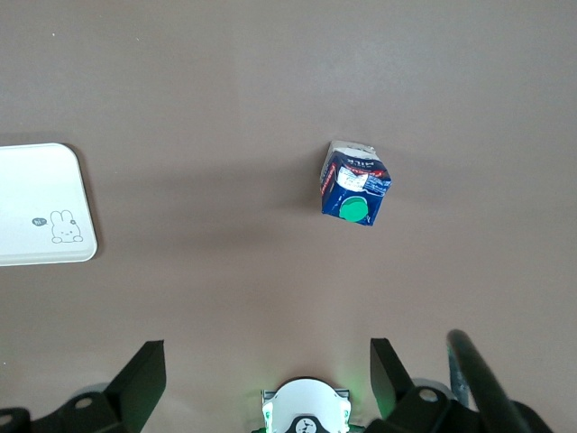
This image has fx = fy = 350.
Before I do anything, I need to know how wide the green cap at pixel <353, 211> is. (Unit: m) Use a full sentence. Answer: The real width of the green cap at pixel <353, 211> is roughly 0.034 m.
